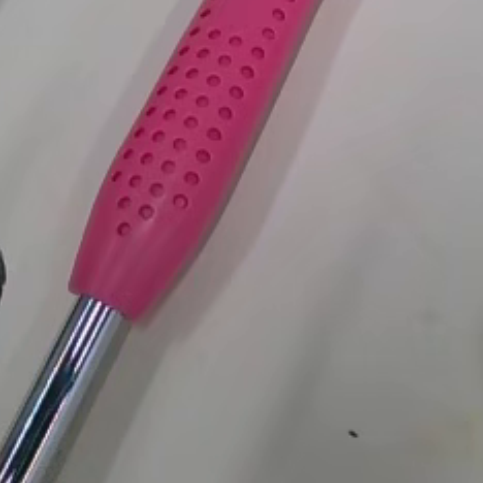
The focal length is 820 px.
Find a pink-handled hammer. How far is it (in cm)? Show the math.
Pixel: (211, 87)
Edge pixels: (96, 199), (199, 250)
Span in the image = √((199 - 96)² + (250 - 199)²) = 115 px
Actual span ≈ 2.1 cm
Distance from the camera = focal length × actual span / span in the image = 820 × 2.1 / 115 = 15.0 cm
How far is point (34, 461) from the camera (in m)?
0.138
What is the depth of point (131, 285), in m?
0.141
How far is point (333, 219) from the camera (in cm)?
15.1
